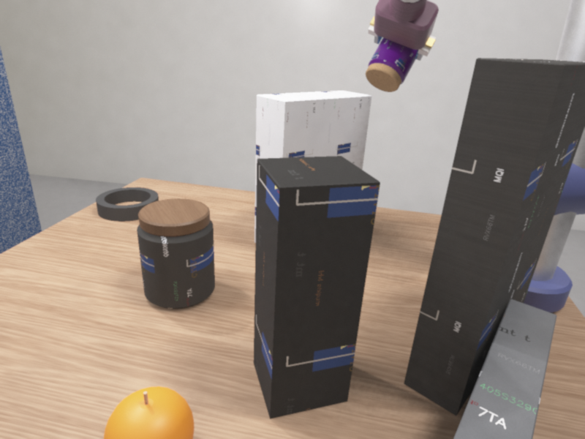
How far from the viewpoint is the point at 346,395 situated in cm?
35.0

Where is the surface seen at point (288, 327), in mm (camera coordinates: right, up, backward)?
(-3, -80, -298)

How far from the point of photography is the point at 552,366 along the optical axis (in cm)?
40.8

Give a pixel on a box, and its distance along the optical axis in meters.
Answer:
(494, 215), 0.279 meters

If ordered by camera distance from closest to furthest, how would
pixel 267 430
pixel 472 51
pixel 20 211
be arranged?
1. pixel 267 430
2. pixel 20 211
3. pixel 472 51

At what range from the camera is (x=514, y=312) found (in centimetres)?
34.3

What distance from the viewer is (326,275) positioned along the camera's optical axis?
11.38 inches

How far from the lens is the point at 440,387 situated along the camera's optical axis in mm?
348

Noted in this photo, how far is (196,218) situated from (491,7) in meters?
2.61

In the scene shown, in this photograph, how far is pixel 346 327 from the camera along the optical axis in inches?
12.45

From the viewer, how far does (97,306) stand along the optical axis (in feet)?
1.50

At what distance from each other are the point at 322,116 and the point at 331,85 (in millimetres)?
2238

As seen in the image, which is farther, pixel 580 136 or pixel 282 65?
pixel 282 65

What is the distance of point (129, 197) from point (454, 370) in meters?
0.62

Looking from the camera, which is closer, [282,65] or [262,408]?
[262,408]

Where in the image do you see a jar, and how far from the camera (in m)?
(176, 252), 0.425 m

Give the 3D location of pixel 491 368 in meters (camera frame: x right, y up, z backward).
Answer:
(0.140, -0.104, -0.281)

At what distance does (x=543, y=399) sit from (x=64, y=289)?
0.53 meters

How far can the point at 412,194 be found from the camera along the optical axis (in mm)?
2855
